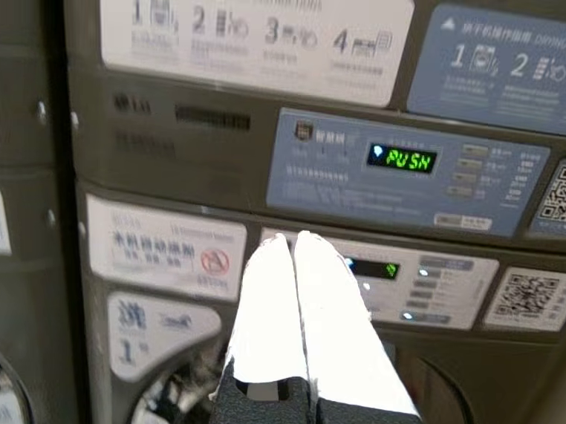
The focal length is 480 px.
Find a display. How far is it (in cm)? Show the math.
Pixel: (387, 157)
Opposite edges: (369, 153), (434, 163)
Size in pixels = √((434 − 369)² + (163 − 153)²) = 66 px
True size ≈ 6.7 cm
Distance = focal length × true size / size in pixels = 480 × 6.7 / 66 = 48.7 cm
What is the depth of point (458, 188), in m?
0.503
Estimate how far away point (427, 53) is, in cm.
43.6
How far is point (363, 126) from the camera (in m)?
0.474
